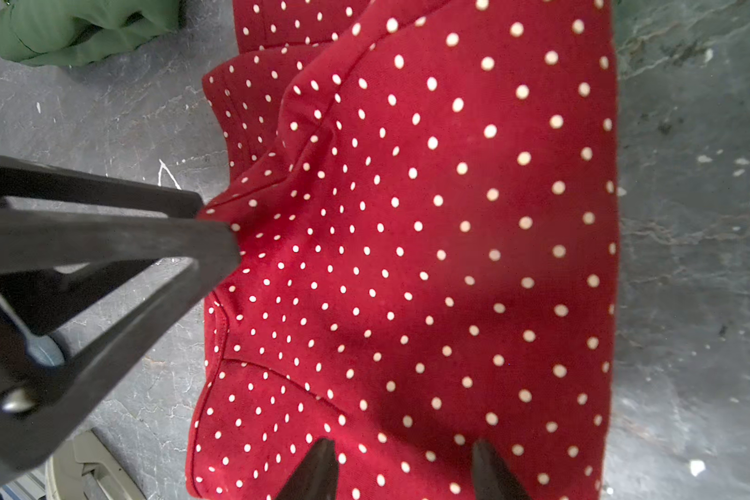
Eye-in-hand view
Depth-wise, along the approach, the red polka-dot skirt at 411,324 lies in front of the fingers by 4 centimeters.
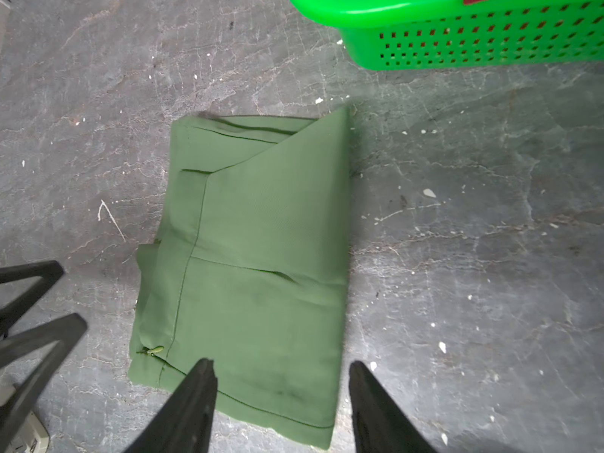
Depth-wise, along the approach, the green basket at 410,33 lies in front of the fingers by 13 centimeters.
